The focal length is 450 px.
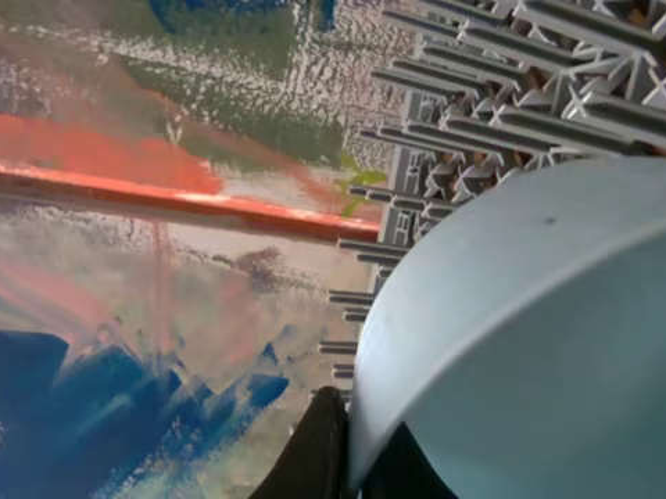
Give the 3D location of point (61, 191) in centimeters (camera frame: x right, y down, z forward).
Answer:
(-28.6, -6.1, 48.0)

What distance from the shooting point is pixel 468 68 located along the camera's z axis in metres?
0.315

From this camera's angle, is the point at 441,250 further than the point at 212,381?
No

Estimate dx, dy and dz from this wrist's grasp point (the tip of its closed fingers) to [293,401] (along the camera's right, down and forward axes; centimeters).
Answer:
(-5.5, 17.2, 51.6)

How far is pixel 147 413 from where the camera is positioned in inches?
22.26

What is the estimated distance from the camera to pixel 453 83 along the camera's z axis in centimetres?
36.8

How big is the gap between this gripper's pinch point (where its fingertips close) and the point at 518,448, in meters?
0.062

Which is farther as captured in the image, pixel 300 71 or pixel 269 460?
pixel 269 460

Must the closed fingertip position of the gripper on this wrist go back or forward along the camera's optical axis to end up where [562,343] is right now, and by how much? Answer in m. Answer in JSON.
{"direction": "forward", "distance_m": 0.019}

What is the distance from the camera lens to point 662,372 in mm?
116

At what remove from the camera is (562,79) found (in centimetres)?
27.3

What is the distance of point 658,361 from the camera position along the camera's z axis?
0.116 m

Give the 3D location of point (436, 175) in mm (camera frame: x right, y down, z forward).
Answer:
(93, -67, 404)

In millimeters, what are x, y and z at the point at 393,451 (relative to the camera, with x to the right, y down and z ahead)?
(9, 29, 64)

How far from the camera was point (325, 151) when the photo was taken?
535 millimetres

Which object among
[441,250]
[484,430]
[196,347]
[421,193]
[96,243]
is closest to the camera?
[441,250]

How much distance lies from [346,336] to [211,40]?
38.7 centimetres

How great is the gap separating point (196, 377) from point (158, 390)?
0.153 ft

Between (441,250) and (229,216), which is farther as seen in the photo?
(229,216)

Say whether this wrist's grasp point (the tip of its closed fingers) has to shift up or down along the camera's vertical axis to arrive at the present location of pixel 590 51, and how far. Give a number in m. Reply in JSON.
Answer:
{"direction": "up", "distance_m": 0.148}

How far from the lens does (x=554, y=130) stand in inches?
8.67

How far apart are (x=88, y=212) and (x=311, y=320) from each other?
288 millimetres

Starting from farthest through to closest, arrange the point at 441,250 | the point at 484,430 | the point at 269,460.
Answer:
the point at 269,460 → the point at 484,430 → the point at 441,250

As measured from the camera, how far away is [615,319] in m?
0.112

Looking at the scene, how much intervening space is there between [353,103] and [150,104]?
222mm

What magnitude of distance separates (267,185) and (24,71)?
0.854ft

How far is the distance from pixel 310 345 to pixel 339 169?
9.13 inches
